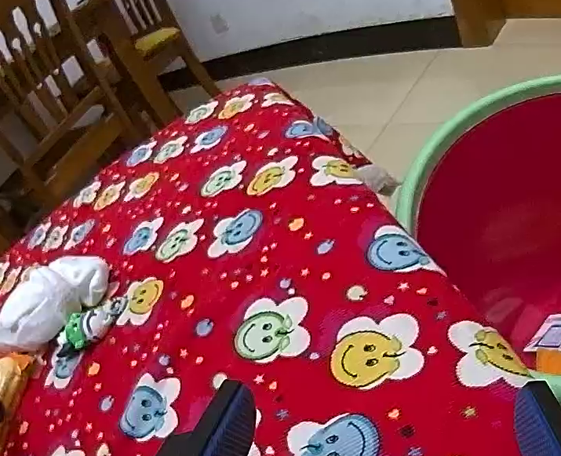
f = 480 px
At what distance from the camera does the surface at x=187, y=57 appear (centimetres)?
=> 179.1 cm
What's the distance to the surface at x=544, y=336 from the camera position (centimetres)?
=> 39.4 cm
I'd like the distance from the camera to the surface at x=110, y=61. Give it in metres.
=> 1.479 m
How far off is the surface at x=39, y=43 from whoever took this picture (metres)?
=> 1.122 m
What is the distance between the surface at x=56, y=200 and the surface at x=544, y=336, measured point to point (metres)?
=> 1.229 m
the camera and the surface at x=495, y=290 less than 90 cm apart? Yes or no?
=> Yes
